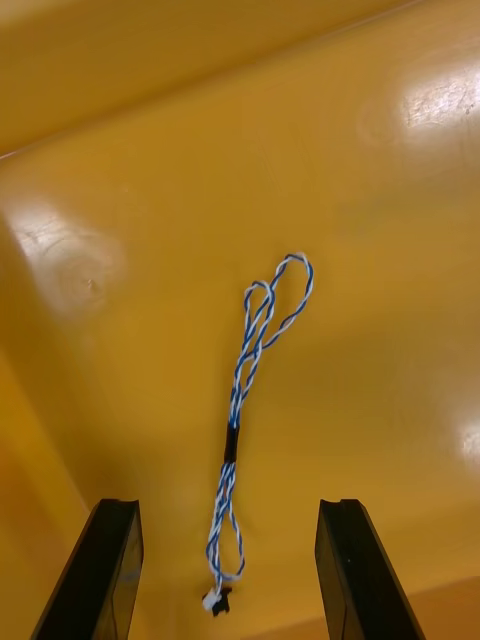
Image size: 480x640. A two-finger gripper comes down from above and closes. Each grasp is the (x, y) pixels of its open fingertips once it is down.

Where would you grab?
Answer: [[202, 428], [262, 432]]

